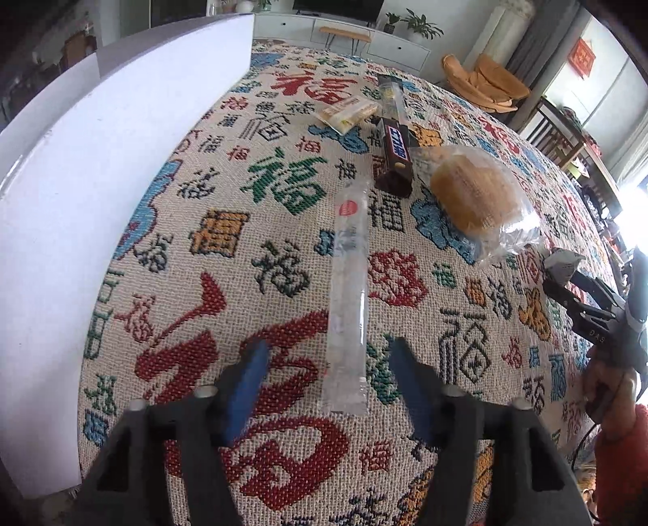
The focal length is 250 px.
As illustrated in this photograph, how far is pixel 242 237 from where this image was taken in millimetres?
149

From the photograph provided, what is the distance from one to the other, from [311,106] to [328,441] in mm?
306

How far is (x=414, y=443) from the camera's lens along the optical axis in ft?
0.386

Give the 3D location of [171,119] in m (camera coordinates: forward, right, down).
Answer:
(0.143, -0.128, -0.130)

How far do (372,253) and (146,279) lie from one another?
148mm

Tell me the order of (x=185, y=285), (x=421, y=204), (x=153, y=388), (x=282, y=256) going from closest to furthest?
(x=153, y=388) → (x=185, y=285) → (x=282, y=256) → (x=421, y=204)

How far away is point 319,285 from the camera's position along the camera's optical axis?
0.147 meters

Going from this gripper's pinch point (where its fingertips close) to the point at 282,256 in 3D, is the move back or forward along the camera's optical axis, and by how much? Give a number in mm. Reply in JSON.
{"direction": "forward", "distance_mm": 20}

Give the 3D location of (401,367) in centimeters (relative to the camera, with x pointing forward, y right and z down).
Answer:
(9.6, 3.1, 3.7)

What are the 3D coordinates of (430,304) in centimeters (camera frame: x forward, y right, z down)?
(15.9, 7.0, 1.8)

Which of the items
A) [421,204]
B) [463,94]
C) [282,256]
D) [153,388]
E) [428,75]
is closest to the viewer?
[153,388]

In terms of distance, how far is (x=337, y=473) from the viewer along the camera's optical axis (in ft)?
0.340

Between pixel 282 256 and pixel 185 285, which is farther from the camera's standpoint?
pixel 282 256

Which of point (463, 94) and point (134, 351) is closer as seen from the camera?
point (134, 351)

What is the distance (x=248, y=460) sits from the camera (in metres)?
0.098

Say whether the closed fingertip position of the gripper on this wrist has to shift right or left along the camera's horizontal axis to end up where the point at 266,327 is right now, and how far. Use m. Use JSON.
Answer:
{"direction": "left", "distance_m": 0.033}

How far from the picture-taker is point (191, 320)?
122 mm

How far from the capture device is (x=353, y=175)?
0.637 ft

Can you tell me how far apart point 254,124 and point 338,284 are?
180 mm

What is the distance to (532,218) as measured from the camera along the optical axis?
0.164m

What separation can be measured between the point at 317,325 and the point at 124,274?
12.9 cm

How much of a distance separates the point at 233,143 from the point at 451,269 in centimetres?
21.0

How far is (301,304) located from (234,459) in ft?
0.312

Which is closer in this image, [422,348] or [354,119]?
[422,348]

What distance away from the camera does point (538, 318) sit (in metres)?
0.179

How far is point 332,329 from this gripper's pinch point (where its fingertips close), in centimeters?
0.8

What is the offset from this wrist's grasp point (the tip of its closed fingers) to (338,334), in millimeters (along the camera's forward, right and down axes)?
(3, 6, -4)
